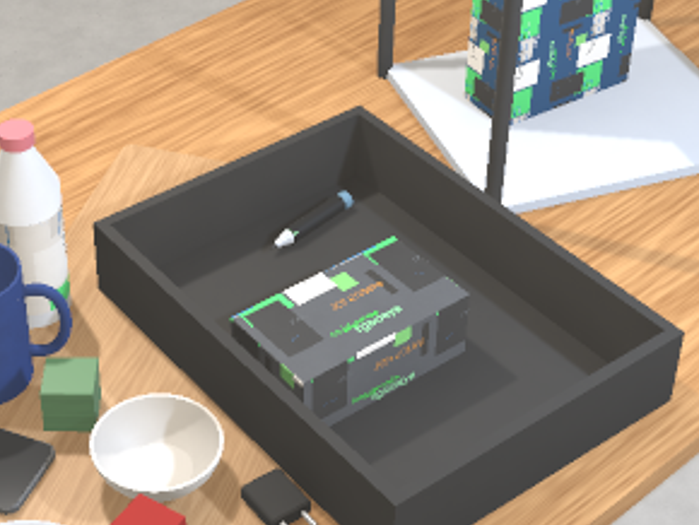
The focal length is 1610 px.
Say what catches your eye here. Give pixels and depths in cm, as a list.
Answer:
- box (357, 328): 130.0 cm
- plug (278, 502): 122.5 cm

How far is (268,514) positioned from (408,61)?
25.65 inches

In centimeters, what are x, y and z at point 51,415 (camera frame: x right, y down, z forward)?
(-23.7, 12.2, 128.0)

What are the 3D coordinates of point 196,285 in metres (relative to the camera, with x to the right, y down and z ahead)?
(-0.136, 0.021, 1.431)

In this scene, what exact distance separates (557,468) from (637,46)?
0.629m

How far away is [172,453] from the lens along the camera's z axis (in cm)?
127.3

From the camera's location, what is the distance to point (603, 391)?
1.261m

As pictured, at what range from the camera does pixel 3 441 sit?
1.270 meters

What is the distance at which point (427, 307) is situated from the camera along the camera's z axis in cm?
132.3

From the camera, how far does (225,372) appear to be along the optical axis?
4.213 feet

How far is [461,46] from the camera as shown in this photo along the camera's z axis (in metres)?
1.759

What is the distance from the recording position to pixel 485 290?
144.0 cm

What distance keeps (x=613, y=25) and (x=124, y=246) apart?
0.579m

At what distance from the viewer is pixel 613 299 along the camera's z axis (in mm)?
1334

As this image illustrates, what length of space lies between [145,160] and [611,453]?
0.552 m
